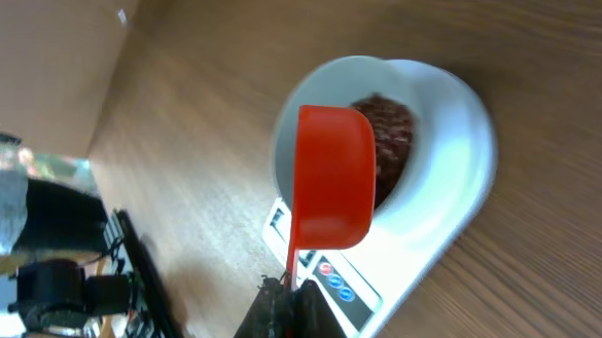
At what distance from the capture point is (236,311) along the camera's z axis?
391 millimetres

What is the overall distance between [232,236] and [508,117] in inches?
12.63

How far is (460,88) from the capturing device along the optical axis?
0.227m

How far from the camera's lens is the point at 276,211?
346mm

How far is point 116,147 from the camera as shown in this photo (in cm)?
75.9

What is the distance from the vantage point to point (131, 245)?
1.923 ft

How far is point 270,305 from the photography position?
0.074 meters

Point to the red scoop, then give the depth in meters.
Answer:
(332, 185), 0.101 meters

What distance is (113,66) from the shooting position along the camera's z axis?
852 mm

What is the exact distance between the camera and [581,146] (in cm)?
20.5

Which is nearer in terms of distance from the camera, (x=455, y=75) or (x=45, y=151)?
(x=455, y=75)

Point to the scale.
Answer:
[346,288]

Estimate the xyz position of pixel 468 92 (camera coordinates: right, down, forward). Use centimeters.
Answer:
(11.5, -5.2, 23.1)

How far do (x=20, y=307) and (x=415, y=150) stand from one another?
49.3 cm

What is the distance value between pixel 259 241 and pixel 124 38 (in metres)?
0.732

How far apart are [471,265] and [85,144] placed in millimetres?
985

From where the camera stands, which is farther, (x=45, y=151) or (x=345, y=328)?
(x=45, y=151)

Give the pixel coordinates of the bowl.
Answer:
(290, 144)

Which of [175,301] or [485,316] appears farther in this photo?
[175,301]

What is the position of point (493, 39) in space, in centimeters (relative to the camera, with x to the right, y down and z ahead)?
(14.3, -9.7, 25.0)
